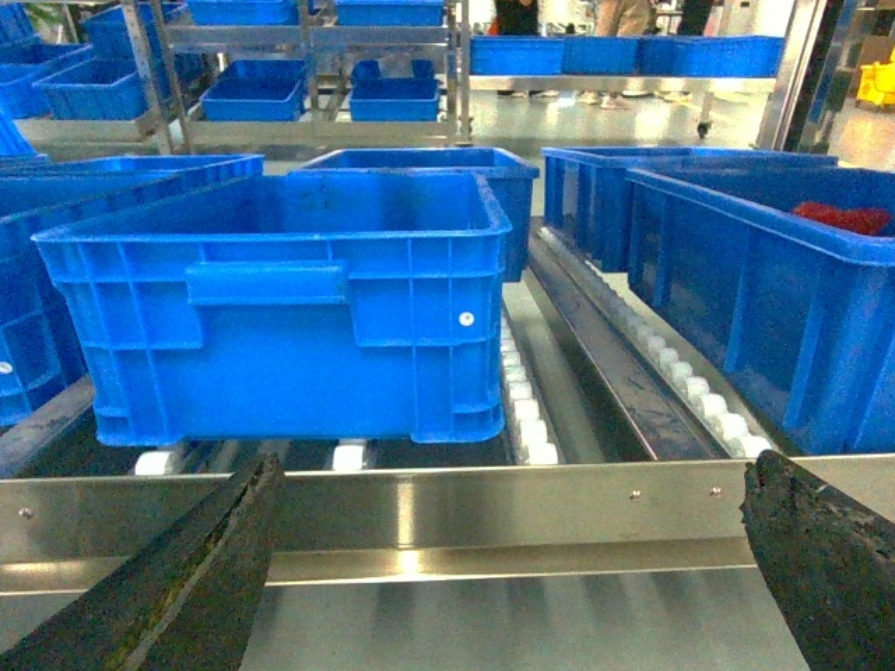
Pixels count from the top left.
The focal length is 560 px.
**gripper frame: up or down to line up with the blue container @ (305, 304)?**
Down

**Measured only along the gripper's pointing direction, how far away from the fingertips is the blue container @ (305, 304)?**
Roughly 252 millimeters

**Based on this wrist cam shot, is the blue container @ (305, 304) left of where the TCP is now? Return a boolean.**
True

